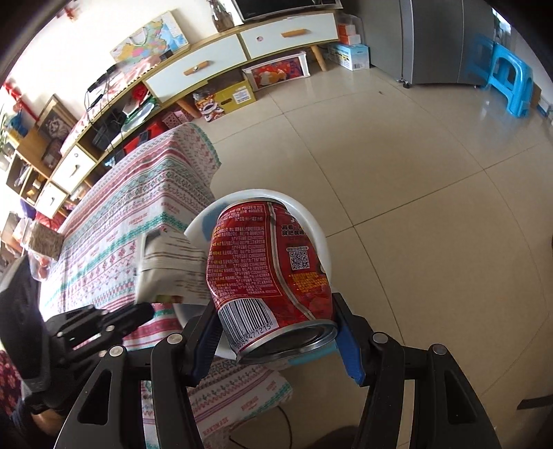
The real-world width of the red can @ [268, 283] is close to 6cm.
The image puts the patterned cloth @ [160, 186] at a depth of 30cm.
